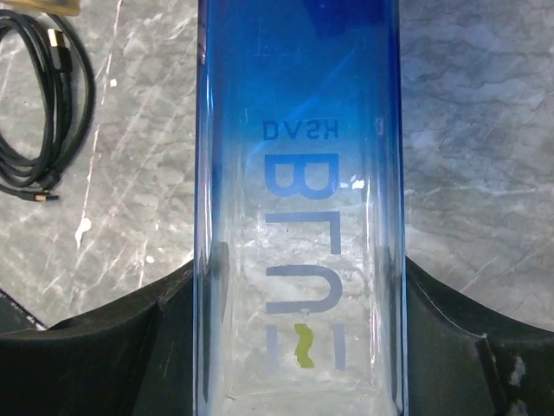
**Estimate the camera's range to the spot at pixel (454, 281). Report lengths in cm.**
19.8 centimeters

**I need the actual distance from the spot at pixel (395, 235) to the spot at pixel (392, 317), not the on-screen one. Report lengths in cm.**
2.2 centimeters

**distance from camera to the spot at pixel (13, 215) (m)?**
0.406 meters

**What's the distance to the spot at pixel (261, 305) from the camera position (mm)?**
102 millimeters

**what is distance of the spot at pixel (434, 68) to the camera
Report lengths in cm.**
19.0 centimeters

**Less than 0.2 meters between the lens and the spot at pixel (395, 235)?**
yes

